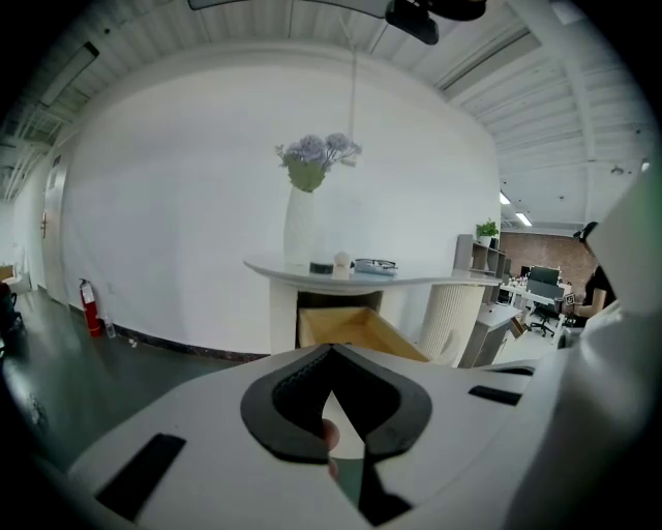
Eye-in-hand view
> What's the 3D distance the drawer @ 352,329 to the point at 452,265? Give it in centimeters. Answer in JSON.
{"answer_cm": 117.3}
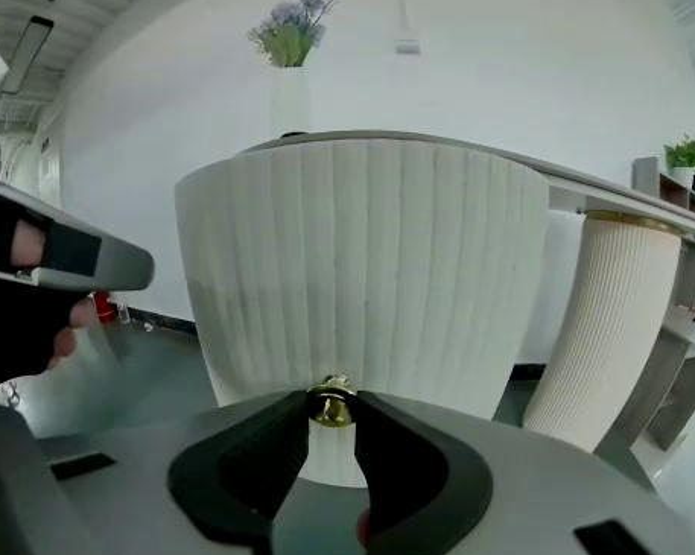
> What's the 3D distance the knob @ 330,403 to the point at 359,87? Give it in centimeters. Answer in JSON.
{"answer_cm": 96.0}
